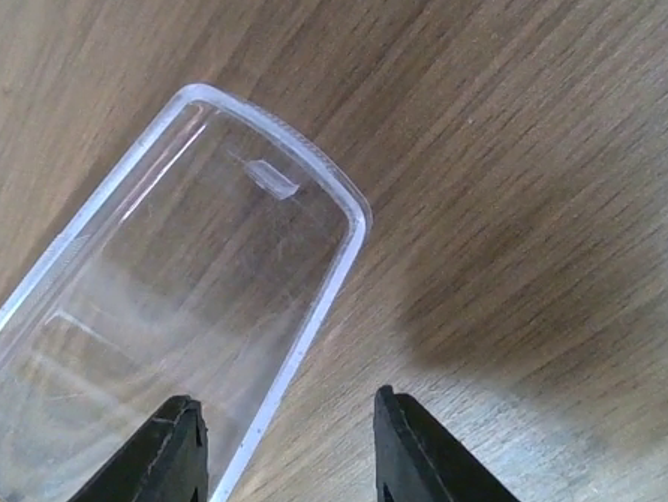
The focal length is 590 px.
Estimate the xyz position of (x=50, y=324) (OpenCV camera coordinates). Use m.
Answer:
(-0.066, 0.017, 0.133)

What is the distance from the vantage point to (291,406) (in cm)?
11.8

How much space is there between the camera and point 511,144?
9.0 centimetres

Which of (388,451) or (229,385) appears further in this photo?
(229,385)

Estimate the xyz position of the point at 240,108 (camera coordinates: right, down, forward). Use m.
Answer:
(-0.017, -0.025, 0.101)

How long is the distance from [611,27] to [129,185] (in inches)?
3.41

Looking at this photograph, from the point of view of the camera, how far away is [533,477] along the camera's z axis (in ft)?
0.349

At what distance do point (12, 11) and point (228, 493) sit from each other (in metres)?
0.111

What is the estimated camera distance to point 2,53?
0.113 metres

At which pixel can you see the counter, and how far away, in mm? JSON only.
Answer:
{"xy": [526, 89], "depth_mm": 87}

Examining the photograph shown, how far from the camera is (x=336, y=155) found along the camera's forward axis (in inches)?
3.89

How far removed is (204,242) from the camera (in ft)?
0.368

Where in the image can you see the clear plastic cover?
[144,315]

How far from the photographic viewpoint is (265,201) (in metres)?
0.105

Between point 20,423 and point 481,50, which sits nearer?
point 481,50

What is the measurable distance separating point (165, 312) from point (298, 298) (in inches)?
1.21

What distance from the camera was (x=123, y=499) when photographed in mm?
60

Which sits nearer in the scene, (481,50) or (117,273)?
(481,50)

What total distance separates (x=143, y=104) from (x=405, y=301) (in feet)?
0.198
